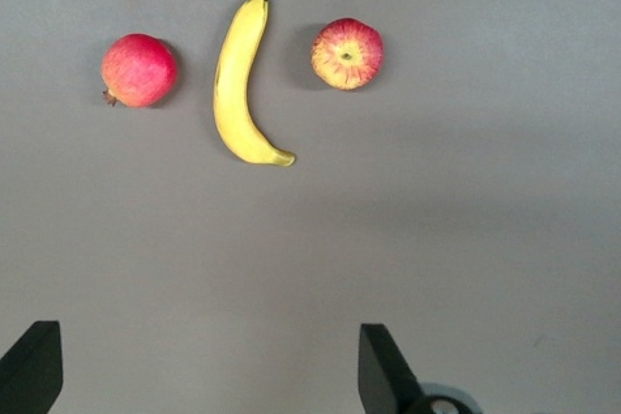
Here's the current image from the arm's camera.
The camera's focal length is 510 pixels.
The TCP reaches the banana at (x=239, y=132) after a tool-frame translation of 7 mm right, 56 mm up and 403 mm forward.
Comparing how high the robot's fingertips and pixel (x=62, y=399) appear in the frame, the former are higher.
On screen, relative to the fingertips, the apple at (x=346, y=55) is higher.
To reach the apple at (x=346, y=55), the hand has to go right.
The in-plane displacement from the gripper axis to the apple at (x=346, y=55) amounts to 115 mm right and 135 mm up.
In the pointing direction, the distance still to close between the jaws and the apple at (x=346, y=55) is 359 mm.
